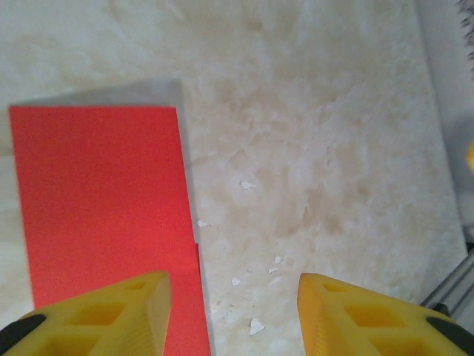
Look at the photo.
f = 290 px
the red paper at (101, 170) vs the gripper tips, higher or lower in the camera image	higher
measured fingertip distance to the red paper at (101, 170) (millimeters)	129
